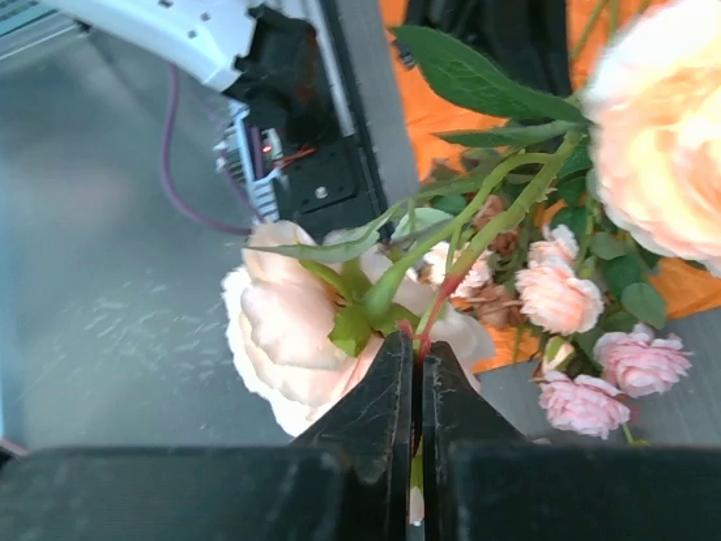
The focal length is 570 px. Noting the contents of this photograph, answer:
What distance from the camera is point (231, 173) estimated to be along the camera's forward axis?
2.109 ft

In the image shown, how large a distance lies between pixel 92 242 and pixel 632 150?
67.1 cm

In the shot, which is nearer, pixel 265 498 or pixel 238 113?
pixel 265 498

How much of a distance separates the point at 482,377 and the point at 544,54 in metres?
0.319

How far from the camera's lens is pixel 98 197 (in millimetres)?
695

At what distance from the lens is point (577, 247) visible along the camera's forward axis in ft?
1.493

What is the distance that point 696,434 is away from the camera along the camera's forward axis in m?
0.441

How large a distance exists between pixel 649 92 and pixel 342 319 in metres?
0.091

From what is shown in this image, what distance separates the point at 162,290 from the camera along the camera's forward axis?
0.637m

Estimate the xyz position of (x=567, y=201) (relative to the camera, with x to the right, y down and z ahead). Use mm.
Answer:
(188, -62, 493)

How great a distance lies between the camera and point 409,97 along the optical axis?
1.947 feet

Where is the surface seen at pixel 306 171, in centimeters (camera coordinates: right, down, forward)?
(-5.4, -10.3, 60.2)

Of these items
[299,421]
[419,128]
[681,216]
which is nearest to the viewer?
[681,216]

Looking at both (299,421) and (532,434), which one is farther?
(532,434)

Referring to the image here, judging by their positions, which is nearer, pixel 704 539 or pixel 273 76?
pixel 704 539

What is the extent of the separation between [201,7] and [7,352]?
464 millimetres

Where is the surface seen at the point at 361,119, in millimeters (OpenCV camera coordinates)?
(3, -161, 611)

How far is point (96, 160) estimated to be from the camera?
2.328ft

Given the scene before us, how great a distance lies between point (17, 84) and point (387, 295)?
2.645ft

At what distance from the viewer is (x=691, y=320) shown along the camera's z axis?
460 mm

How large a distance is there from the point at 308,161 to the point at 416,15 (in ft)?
1.152

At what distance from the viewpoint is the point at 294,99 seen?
0.514m

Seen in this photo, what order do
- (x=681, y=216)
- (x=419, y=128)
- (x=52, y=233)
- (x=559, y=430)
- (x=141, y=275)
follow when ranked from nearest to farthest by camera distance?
1. (x=681, y=216)
2. (x=559, y=430)
3. (x=419, y=128)
4. (x=141, y=275)
5. (x=52, y=233)
